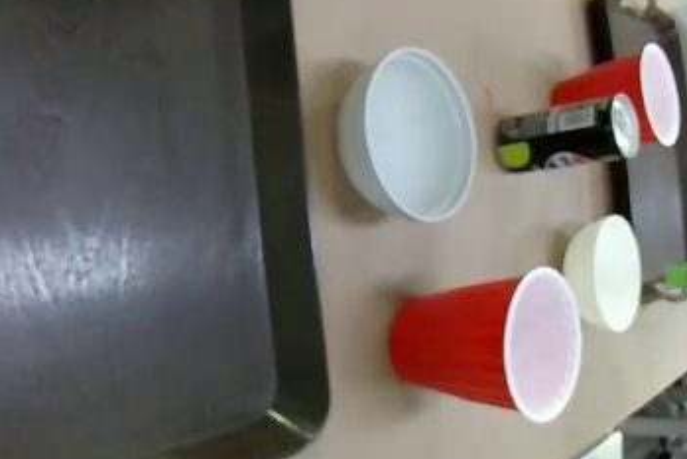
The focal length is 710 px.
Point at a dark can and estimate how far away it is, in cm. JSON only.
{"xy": [558, 138], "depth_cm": 54.8}
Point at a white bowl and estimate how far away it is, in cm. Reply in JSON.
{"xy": [408, 138], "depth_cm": 49.5}
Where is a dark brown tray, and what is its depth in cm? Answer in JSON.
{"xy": [42, 262], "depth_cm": 31.5}
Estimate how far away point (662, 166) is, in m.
0.882
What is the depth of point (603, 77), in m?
0.622
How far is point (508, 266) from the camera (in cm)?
62.3
